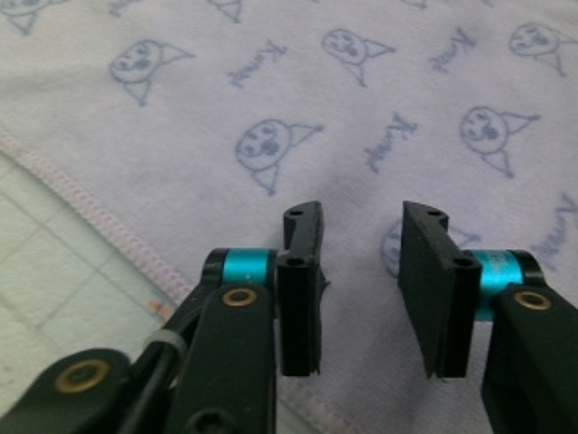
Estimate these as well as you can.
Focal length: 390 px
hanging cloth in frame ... 0
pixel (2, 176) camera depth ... 0.131 m
